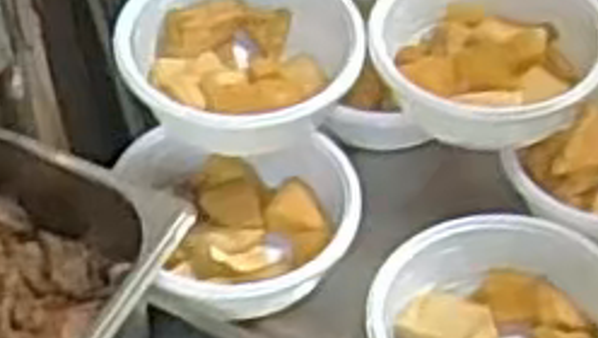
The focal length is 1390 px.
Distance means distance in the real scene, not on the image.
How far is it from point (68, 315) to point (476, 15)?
1.389 feet

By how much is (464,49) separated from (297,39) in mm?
125

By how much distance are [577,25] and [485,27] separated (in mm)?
73

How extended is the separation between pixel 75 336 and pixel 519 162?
1.164ft

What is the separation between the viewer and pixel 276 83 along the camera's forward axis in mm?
1000

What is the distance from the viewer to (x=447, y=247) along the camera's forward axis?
37.22 inches

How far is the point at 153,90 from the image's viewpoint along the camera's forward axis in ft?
3.243

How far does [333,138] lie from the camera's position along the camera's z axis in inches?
39.93

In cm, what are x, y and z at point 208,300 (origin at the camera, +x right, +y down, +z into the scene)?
(-6.0, 8.8, 93.0)

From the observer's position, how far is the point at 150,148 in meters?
0.991

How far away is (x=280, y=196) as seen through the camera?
3.300 ft

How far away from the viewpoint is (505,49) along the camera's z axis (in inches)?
40.54

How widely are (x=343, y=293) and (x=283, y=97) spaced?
0.147m

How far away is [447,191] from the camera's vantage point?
1.077 meters

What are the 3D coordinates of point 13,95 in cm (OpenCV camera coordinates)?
(-17.8, -4.5, 88.4)

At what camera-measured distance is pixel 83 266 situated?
2.944 ft

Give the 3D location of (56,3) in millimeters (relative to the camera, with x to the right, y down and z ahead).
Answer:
(-243, -165, 1428)
